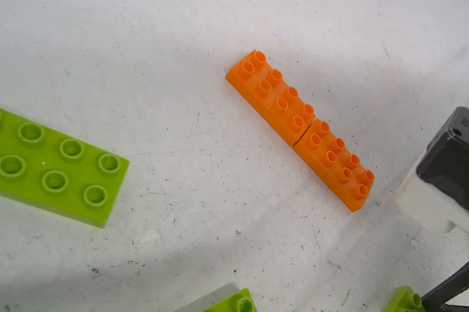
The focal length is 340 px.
- From the viewpoint of someone facing the lens, which side is the orange bar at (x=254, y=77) on when compared to the lime-green lego brick at (x=2, y=154), right or left?
A: right
B: left
- B
- For someone looking through this camera's viewfinder, is the lime-green lego brick at (x=2, y=154) on their left or right?
A: right
B: left
- B
- Treated as a south-up map, would the orange bar lie to the north of the lime-green lego brick at (x=2, y=154)?
A: yes
B: no
- B
- In a y-up frame laid over the photo, is the y component of the offset vector from the lime-green lego brick at (x=2, y=154) toward the orange bar positive or negative?
A: positive
B: negative
- A
- If the two were slid sideways, each keeping its distance from the camera, until they overlapped in the picture, which of the lime-green lego brick at (x=2, y=154) or the orange bar would be on top?
A: the orange bar
B: the lime-green lego brick
- B
- To make 'the lime-green lego brick at (x=2, y=154) is ___ the camera than the orange bar' true, which would you put in the blank, closer to or farther from?
A: closer to
B: farther from
- A
